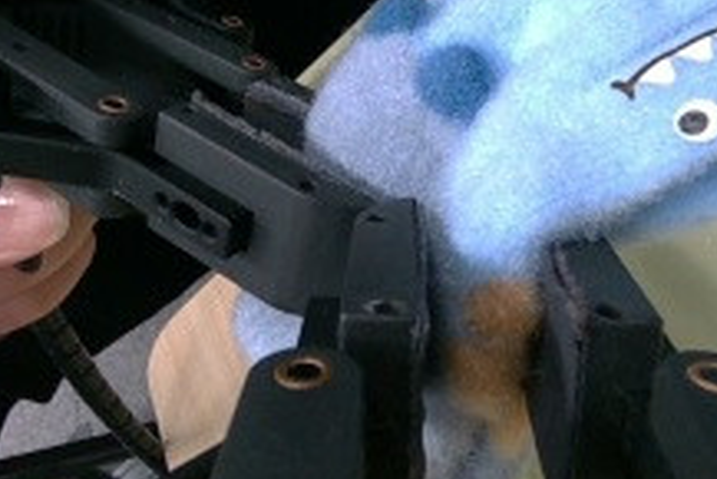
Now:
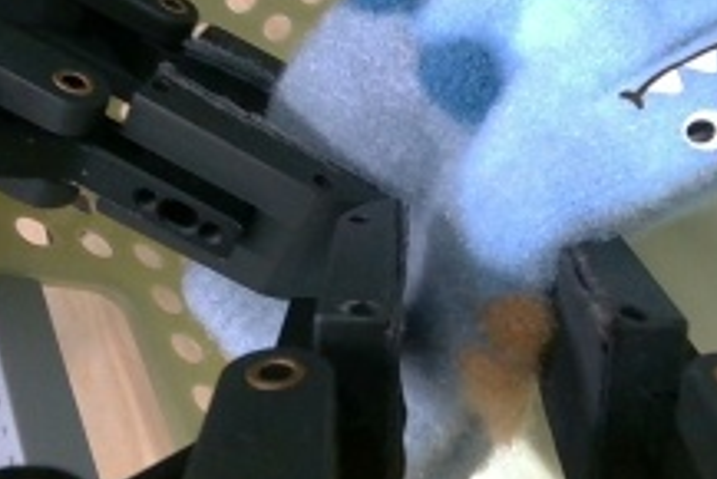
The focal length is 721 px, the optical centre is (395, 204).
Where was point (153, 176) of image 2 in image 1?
moved
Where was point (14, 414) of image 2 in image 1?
hidden
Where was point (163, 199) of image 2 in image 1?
on the gripper
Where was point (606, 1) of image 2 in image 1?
moved
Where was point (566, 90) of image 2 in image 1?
moved
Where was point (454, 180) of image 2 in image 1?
moved
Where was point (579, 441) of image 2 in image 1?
on the gripper
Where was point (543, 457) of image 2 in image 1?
hidden
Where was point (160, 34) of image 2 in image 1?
moved
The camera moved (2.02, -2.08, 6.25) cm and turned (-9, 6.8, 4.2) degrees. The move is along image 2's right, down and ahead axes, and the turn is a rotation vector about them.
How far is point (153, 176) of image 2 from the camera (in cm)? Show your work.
In image 1: it moved, so can't triangulate
Depth ≈ 8.4 cm
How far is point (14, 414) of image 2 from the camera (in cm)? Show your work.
In image 1: hidden, so can't triangulate
Depth ≈ 12.7 cm
